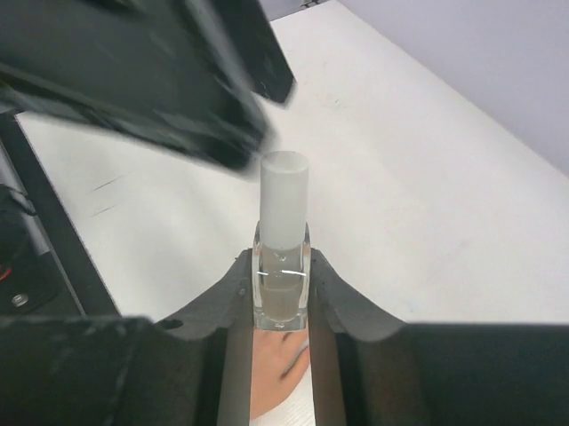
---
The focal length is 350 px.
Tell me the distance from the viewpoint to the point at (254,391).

Approximately 0.358 m.

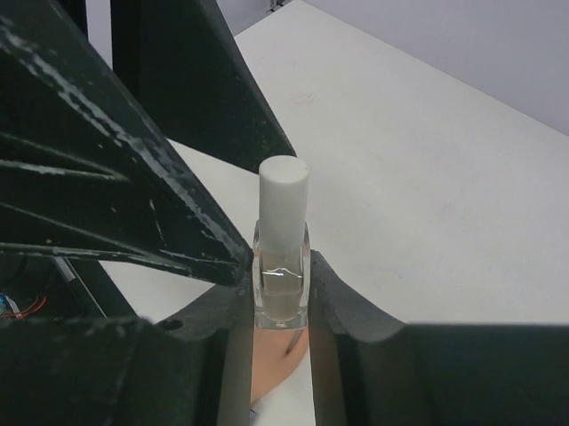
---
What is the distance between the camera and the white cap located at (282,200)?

The camera is 0.108 m from the white cap located at (282,200).

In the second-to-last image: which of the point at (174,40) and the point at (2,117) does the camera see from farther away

Looks like the point at (2,117).

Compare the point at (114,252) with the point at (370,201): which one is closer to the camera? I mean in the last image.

The point at (114,252) is nearer the lens.

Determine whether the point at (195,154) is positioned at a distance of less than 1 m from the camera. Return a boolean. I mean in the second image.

True

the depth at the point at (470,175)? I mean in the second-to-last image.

I'd estimate 0.576 m.

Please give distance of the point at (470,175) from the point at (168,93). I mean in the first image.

Roughly 0.607 m in a straight line.

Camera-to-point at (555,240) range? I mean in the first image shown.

The depth is 0.526 m.

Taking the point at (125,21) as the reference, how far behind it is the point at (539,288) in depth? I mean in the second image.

0.346 m more distance.

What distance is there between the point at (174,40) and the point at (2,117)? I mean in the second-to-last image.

It comes to 0.673 m.

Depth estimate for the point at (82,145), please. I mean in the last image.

Roughly 0.075 m from the viewpoint.

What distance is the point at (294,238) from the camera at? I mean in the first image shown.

About 0.114 m.

